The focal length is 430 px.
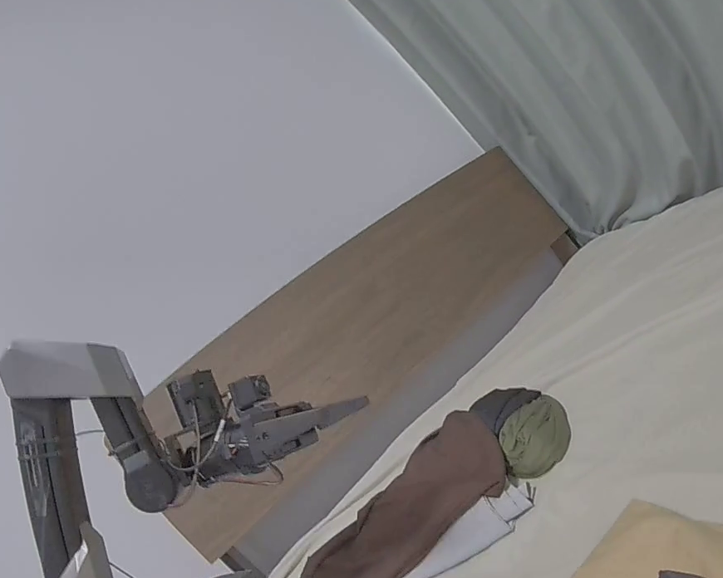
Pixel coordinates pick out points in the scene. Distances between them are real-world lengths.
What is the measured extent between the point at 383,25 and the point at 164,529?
68.28 inches

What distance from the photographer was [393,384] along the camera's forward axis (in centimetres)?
111.3

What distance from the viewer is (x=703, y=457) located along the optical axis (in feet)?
1.00

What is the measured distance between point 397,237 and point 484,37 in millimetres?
721

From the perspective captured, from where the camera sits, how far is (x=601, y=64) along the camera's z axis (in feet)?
3.46

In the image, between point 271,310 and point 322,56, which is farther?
point 322,56

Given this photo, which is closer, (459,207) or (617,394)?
(617,394)

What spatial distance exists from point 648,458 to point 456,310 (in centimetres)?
87.6

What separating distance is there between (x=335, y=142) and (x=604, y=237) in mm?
931

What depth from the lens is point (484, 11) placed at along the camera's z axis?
4.062 ft

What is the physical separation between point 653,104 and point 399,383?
103.4 centimetres

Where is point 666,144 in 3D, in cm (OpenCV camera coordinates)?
(81.6, -43.9, 99.4)

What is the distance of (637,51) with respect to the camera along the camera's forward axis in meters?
0.93

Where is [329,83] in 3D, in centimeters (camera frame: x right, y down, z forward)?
(-12.5, -69.4, 143.7)

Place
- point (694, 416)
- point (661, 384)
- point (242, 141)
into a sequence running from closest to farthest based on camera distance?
point (694, 416) → point (661, 384) → point (242, 141)

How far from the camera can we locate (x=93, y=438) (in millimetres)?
932

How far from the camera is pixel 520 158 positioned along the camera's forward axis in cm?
143.0

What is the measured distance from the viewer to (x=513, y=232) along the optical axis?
4.513 ft

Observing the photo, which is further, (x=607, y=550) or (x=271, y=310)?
(x=271, y=310)

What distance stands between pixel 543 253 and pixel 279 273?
0.88 m

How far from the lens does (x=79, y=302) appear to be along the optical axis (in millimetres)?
1029

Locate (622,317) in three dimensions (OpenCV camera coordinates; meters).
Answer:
(0.480, 0.041, 0.702)

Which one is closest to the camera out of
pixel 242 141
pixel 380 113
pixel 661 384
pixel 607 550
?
pixel 607 550
